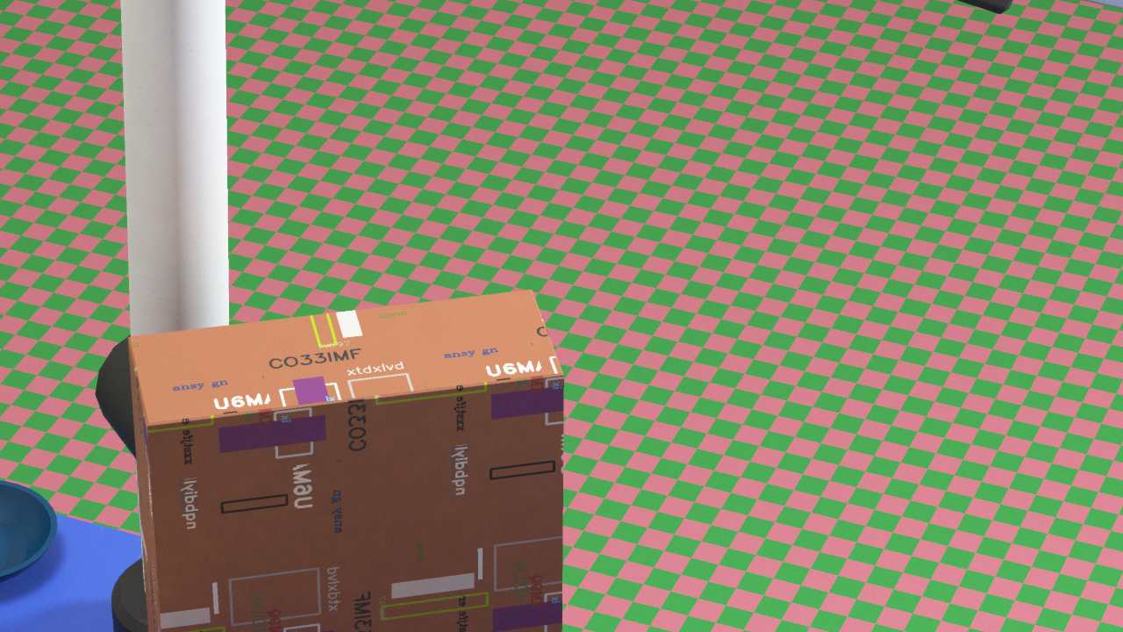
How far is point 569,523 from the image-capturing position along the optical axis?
2925mm

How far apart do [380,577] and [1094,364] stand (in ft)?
5.235

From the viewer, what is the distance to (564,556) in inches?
113.87

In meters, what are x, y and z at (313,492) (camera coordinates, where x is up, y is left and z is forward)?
(-0.071, 0.099, 1.555)

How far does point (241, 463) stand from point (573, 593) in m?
1.331

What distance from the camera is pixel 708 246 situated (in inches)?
127.47

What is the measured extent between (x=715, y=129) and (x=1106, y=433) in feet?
1.747

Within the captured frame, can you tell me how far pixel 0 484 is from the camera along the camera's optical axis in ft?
5.947

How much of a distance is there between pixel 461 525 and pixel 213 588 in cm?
10.4

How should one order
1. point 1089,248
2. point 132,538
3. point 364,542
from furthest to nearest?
point 1089,248
point 132,538
point 364,542

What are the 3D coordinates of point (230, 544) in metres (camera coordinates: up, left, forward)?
(-0.092, 0.133, 1.560)

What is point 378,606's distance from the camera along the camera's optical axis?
1.595m

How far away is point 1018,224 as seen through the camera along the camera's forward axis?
3268mm

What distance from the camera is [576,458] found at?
2.993 metres

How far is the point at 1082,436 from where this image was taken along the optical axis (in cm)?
302.0

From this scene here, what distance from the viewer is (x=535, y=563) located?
5.249ft

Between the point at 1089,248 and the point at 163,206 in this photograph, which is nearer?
the point at 163,206

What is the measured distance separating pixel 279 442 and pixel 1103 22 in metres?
2.123

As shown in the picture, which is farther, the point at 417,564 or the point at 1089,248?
the point at 1089,248

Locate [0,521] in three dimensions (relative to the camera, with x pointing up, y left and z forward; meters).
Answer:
(-0.096, 0.262, 1.809)

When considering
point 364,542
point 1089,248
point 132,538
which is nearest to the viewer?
point 364,542

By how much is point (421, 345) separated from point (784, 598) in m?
1.322
